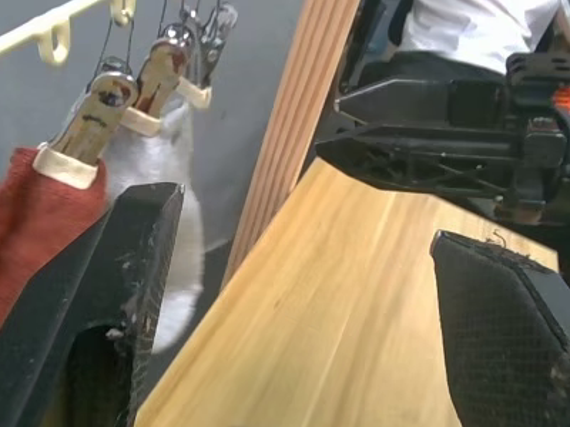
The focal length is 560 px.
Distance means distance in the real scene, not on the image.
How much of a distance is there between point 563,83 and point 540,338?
0.490 ft

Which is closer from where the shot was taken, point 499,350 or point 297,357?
point 499,350

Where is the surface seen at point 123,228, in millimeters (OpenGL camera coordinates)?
(-23, -2, -77)

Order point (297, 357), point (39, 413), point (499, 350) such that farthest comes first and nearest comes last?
point (297, 357), point (499, 350), point (39, 413)

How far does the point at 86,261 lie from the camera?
7.1 cm

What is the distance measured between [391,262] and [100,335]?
476 millimetres

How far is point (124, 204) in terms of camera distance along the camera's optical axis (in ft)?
0.272

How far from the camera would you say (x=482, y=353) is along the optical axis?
3.34 inches

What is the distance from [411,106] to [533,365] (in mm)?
181

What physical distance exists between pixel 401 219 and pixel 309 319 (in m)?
0.162

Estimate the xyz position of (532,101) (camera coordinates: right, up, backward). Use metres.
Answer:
(0.086, 0.039, -0.194)

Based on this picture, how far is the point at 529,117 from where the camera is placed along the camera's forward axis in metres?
0.194

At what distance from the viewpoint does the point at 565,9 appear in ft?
0.574

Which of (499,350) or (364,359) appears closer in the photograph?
(499,350)

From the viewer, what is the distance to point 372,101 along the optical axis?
24.6 centimetres

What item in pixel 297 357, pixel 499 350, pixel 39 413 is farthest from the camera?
pixel 297 357

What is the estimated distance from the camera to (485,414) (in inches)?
3.23

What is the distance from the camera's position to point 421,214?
580 millimetres

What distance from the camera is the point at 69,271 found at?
0.228 feet

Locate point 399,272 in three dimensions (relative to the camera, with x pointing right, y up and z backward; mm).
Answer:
(104, -54, -516)

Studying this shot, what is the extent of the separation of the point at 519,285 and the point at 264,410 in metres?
0.333
